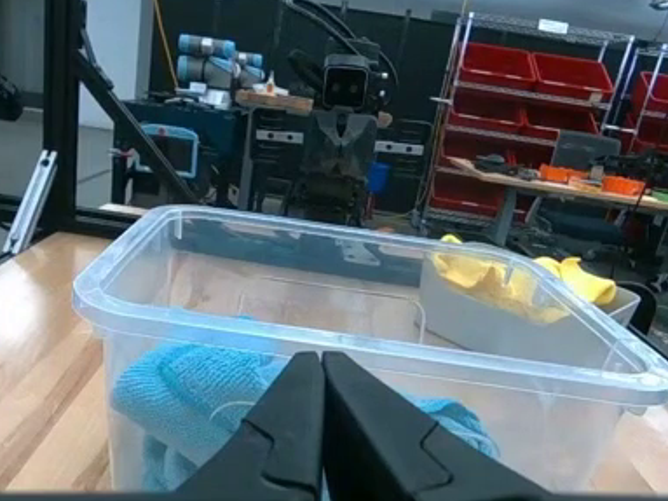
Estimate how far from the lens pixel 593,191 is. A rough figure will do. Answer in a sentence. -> The distance from the camera to pixel 593,191 is 301 cm.
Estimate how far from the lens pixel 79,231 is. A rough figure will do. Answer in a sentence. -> The distance from the camera to pixel 79,231 is 74 cm.
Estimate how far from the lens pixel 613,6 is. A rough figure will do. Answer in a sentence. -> The distance from the camera to pixel 613,6 is 440 cm.
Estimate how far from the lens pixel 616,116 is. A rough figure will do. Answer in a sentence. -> The distance from the camera to pixel 616,116 is 424 cm.
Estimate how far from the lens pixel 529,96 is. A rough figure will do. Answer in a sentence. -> The distance from the camera to pixel 529,96 is 391 cm.
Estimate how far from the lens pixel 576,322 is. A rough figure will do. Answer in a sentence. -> The distance from the camera to pixel 576,322 is 31 cm.
